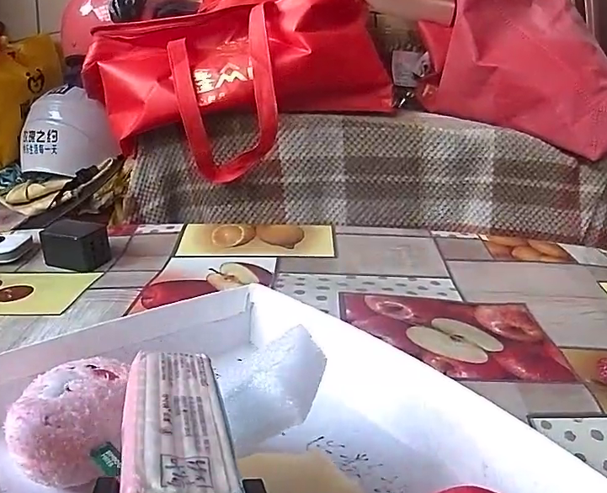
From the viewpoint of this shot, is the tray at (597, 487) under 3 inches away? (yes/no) No
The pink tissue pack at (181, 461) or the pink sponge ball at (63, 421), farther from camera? pink sponge ball
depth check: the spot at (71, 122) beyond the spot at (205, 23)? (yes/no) Yes
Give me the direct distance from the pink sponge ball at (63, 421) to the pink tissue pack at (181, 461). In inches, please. 4.3
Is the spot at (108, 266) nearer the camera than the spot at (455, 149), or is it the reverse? spot at (108, 266)
